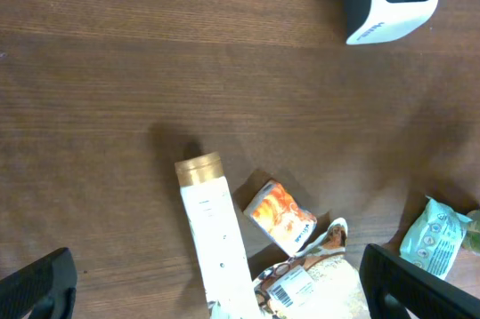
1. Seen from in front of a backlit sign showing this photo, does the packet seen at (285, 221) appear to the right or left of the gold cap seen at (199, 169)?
right
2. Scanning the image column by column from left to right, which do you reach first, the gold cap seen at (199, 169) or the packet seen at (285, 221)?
the gold cap
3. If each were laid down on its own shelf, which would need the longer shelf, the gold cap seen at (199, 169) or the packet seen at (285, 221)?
the packet
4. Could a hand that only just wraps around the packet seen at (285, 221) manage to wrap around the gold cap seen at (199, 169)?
yes
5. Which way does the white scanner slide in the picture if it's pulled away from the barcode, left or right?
right
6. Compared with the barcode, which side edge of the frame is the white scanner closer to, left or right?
right
